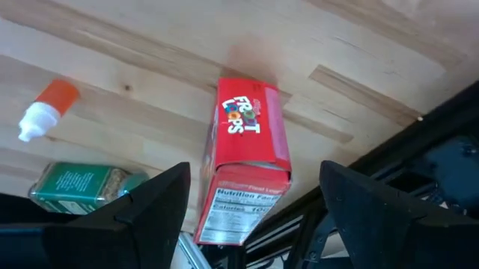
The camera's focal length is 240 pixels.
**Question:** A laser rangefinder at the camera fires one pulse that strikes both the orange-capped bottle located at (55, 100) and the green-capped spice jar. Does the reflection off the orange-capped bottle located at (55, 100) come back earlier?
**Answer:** yes

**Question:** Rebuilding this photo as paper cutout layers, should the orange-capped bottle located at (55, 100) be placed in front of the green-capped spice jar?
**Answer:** yes

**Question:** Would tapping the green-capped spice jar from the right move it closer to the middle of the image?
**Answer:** no

